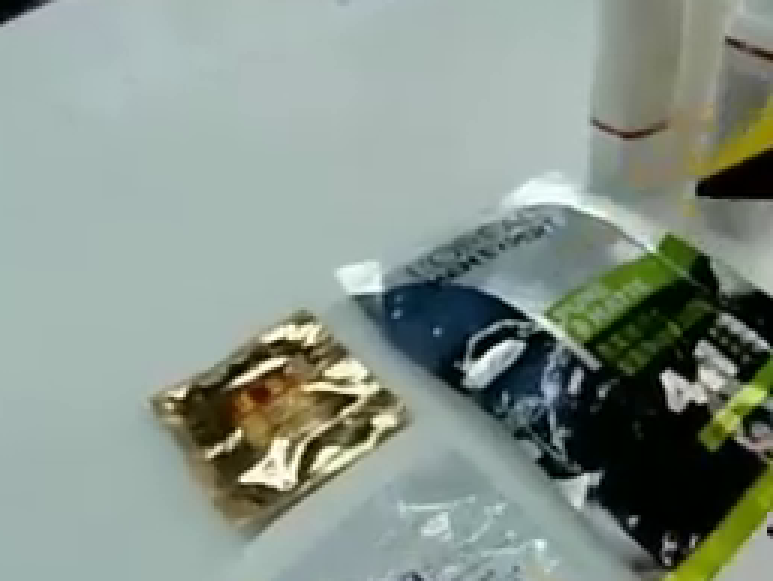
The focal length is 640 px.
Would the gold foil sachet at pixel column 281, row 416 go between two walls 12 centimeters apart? Yes
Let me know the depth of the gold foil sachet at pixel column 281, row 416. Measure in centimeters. Its depth is about 19.3 centimeters.
